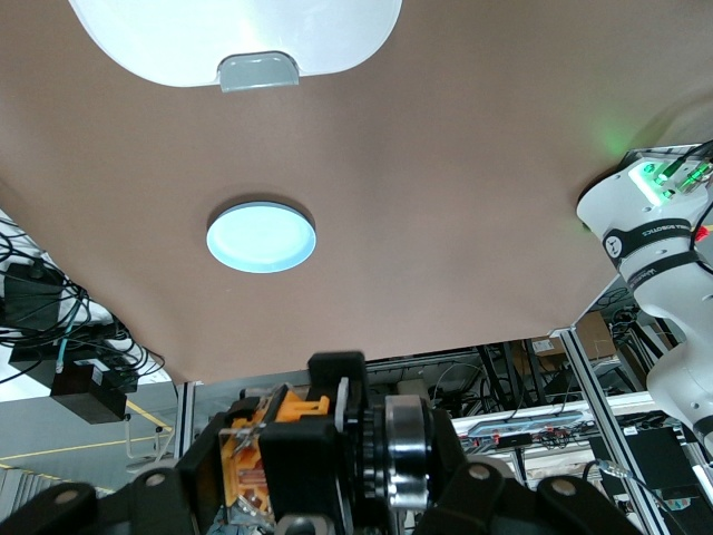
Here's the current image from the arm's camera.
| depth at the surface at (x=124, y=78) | 19.6 in |
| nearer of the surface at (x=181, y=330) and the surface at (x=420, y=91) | the surface at (x=420, y=91) |
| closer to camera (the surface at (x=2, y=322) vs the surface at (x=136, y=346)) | the surface at (x=2, y=322) |
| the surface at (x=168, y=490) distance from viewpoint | 4.1 in |
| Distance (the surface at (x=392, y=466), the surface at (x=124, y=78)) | 21.4 in |
